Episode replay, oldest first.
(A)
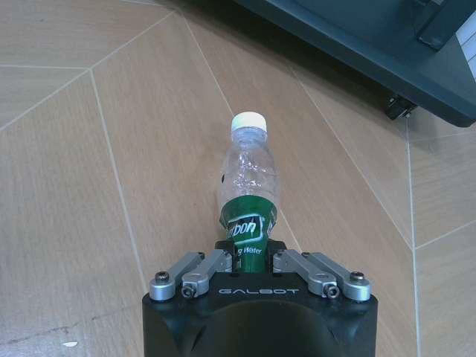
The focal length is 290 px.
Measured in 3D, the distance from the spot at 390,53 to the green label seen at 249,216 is 0.335 metres.
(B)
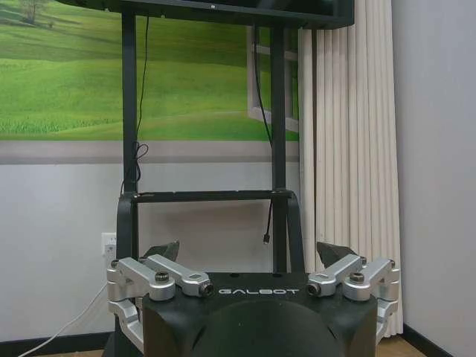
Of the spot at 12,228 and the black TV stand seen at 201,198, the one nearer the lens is the black TV stand seen at 201,198.
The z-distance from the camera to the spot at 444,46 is 0.918 metres.
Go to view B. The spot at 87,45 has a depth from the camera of 1.043 metres.
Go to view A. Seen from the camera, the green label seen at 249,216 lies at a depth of 0.198 metres.
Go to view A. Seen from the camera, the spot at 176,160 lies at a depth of 0.286 metres.
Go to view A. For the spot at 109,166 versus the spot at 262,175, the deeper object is the spot at 109,166.
